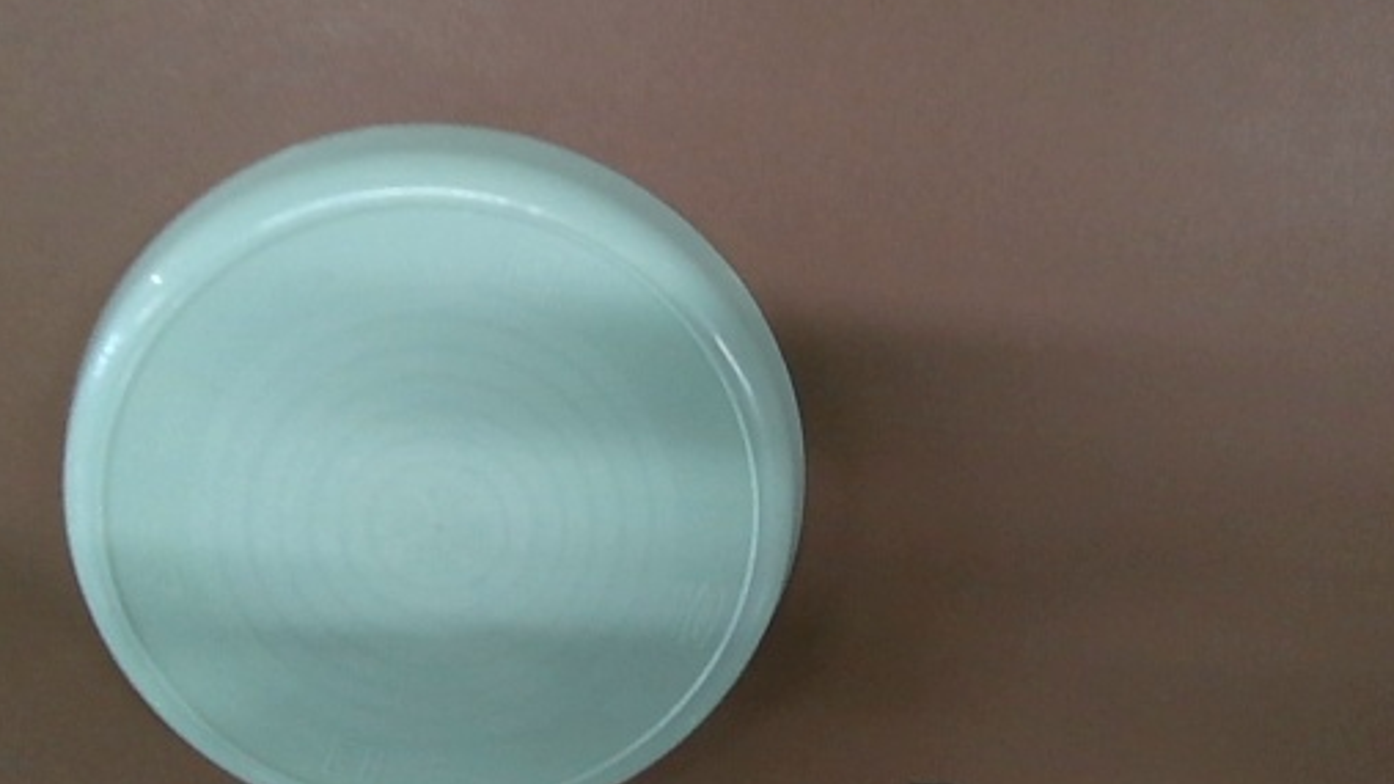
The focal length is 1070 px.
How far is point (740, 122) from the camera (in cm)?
25.6
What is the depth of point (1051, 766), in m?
0.308
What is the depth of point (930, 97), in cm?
25.9
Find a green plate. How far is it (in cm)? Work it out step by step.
Position in the image: (435, 548)
Opposite edges: (64, 480), (804, 480)
Apparent size = 804 - 64 = 740 px
True size: about 17.6 cm
Distance from the camera = focal length * true size / apparent size = 1070 * 17.6 / 740 = 25.4 cm
